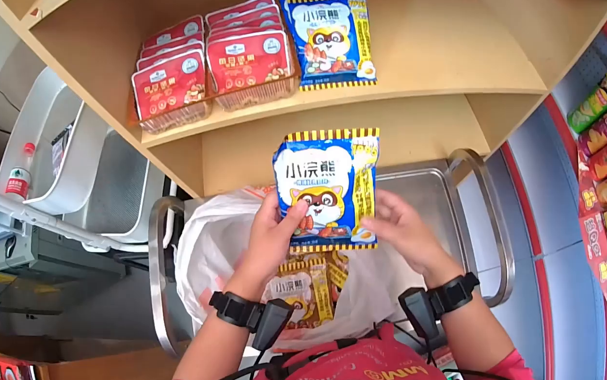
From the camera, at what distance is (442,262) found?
0.330m

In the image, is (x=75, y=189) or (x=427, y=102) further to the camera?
(x=427, y=102)

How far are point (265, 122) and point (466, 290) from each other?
2.220 feet

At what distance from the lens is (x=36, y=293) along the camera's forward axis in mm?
972

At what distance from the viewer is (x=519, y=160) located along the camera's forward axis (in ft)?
2.773

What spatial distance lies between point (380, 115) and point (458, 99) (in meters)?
0.267

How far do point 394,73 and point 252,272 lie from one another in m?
0.398

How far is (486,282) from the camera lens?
1108mm

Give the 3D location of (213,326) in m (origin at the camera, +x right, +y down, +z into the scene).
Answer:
(-0.110, 0.163, 0.323)

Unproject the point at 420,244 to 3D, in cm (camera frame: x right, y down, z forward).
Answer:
(14.2, 6.4, 33.7)

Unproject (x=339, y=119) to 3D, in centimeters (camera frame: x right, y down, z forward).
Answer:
(10.2, -20.3, 83.5)

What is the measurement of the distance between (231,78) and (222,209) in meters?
0.213

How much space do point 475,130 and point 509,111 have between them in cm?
14.9

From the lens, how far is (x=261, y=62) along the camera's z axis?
0.450m

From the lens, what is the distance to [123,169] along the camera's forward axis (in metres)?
0.819

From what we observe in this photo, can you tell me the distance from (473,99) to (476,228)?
2.110ft

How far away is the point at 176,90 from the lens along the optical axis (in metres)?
0.444

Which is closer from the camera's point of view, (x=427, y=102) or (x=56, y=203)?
(x=56, y=203)

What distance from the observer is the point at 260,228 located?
359 millimetres

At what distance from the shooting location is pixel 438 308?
326mm
